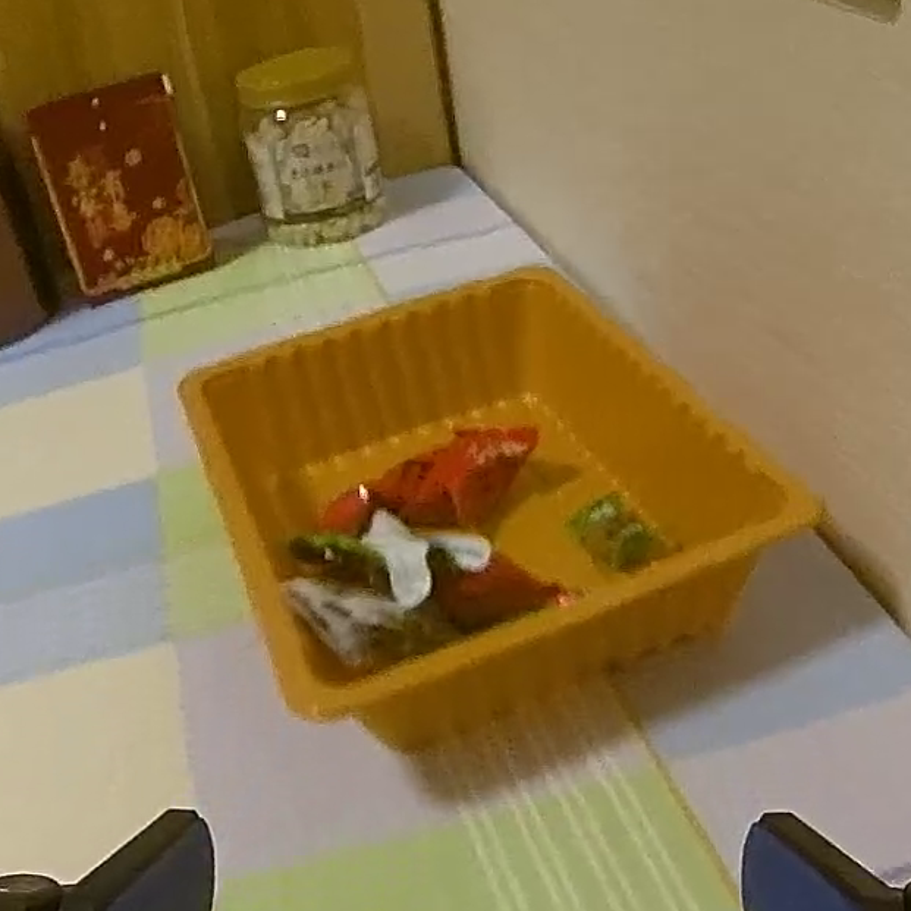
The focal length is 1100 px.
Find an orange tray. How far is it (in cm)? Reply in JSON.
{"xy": [305, 417], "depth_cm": 58.1}
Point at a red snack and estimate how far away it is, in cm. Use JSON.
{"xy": [493, 588], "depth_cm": 44.3}
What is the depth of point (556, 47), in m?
0.628
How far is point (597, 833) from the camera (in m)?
0.389
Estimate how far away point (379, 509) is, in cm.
53.1
